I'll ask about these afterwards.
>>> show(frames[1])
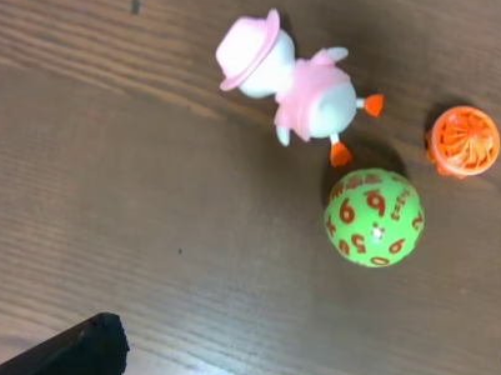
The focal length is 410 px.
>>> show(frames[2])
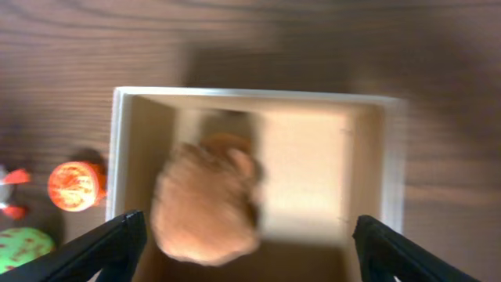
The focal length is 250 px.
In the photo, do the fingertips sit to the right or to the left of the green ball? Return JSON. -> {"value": "right"}
